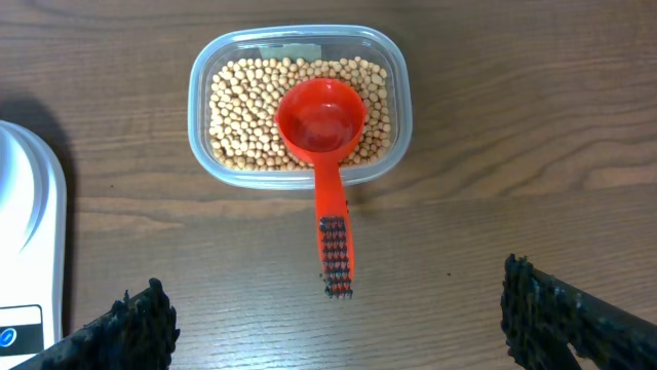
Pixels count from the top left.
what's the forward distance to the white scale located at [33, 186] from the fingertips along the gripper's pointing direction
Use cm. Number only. 16.8
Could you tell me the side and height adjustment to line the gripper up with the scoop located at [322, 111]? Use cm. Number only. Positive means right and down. -0.3, -1.2
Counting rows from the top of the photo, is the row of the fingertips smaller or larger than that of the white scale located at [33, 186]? larger
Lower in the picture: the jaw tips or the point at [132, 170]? the jaw tips
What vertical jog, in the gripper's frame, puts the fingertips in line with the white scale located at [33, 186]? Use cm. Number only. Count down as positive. 4.2
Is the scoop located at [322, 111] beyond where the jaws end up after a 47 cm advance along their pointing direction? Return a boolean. false
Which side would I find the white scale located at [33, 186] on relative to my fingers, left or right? left
